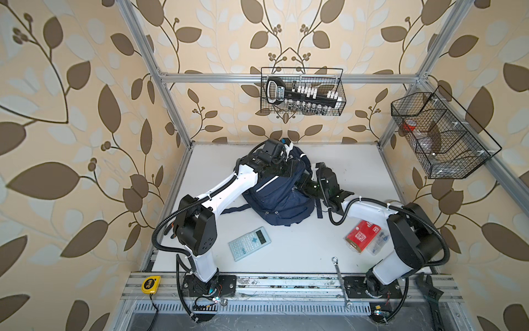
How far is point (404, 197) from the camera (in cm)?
104.7
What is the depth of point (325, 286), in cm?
76.1
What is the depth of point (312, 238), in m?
0.865
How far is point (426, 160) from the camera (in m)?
0.658
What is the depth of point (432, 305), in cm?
70.7
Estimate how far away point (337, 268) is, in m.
0.800
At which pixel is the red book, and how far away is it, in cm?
(363, 234), 86.6 cm
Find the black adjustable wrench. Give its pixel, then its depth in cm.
(431, 293), 72.3 cm
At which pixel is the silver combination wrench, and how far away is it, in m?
(349, 304), 0.711 m
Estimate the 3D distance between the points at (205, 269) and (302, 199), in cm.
45.1
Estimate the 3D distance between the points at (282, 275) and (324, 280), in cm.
15.8
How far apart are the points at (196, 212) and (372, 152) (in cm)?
106.6
